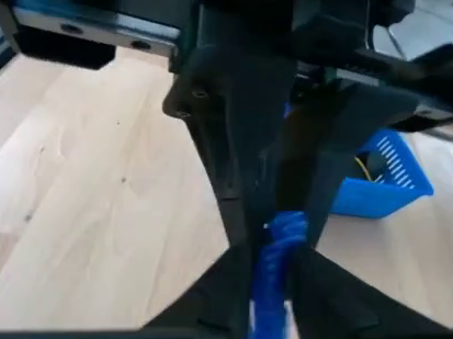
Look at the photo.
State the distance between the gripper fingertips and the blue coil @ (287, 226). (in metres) Approximately 0.010 metres.
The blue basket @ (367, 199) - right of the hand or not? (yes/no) Yes.
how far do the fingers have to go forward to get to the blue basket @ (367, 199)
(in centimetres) Approximately 20.4 centimetres.
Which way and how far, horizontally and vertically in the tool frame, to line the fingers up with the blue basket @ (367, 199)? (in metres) Right: 0.105 metres / down: 0.060 metres.
